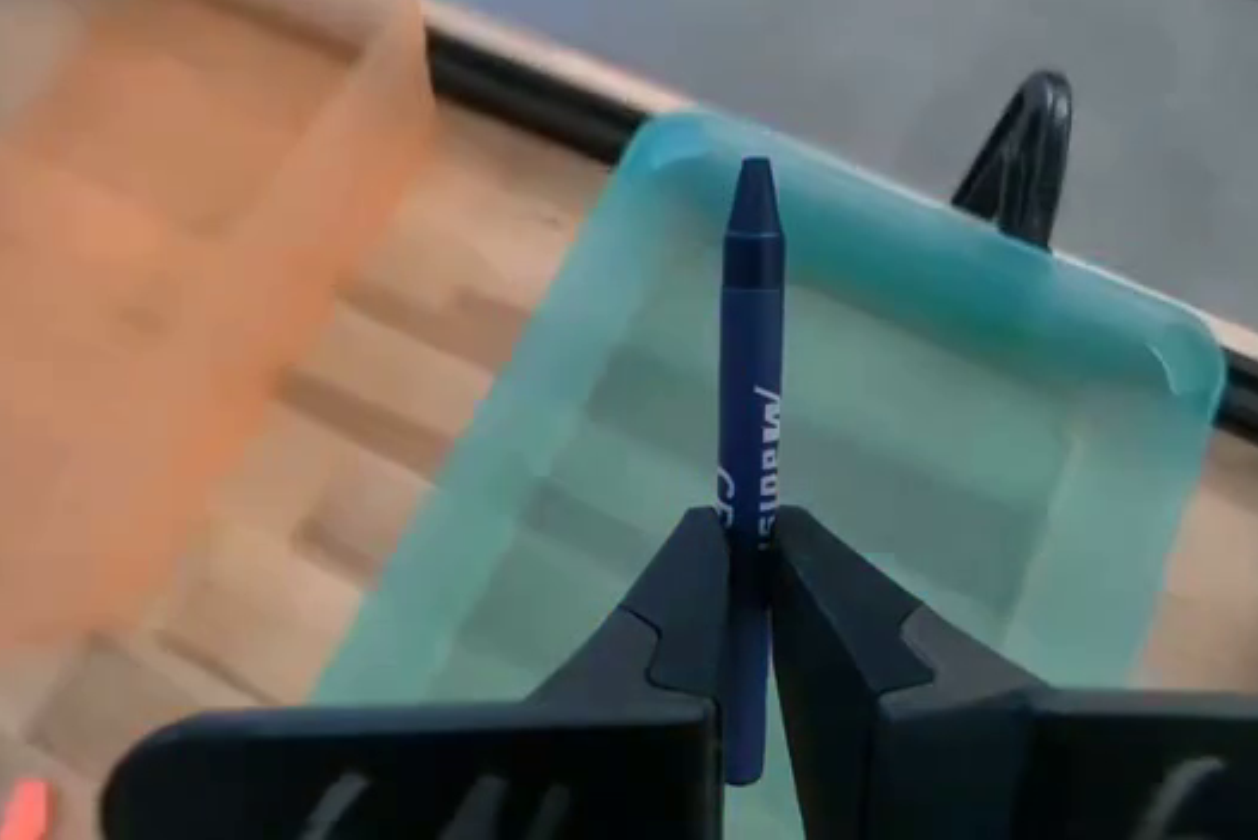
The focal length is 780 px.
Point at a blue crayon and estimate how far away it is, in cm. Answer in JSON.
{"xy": [752, 240], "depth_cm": 9.0}
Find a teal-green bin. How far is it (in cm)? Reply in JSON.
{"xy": [1003, 386], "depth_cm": 28.8}
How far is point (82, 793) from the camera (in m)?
0.25
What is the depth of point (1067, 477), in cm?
27.7
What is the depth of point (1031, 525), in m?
0.27
